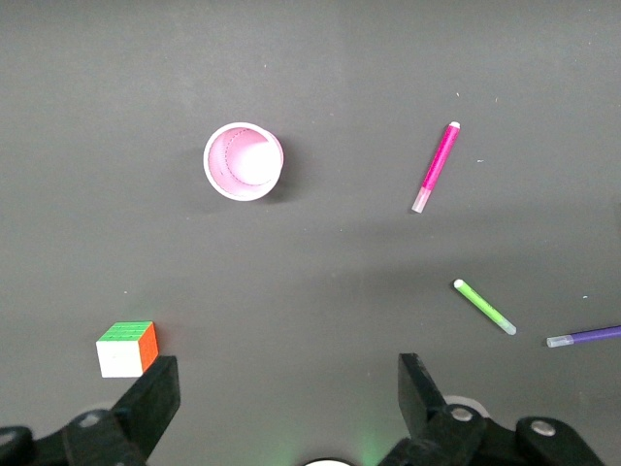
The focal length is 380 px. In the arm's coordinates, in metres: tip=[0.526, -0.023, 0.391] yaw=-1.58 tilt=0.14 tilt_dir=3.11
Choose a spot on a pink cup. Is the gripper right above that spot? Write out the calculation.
Pink cup: at (244, 160)
Spot straight below the gripper: (307, 217)
Error right in the image ~ -0.087 m
Error up in the image ~ 0.083 m
Image right, in the arm's axes = (cos(yaw), sin(yaw)) = (cos(-1.58), sin(-1.58)) = (-0.009, -1.000)
Image up, in the arm's axes = (-sin(yaw), cos(yaw)) = (1.000, -0.009)
Move = error right * image right + error up * image up = -0.087 * (-0.009, -1.000) + 0.083 * (1.000, -0.009) = (0.084, 0.086) m
New position = tip + move = (0.526, -0.023) + (0.084, 0.086) = (0.610, 0.063) m
Distance to move = sqrt(0.084**2 + 0.086**2) = 0.120 m
Lined up (within 0.02 m)? 0.120 >= 0.02, so no
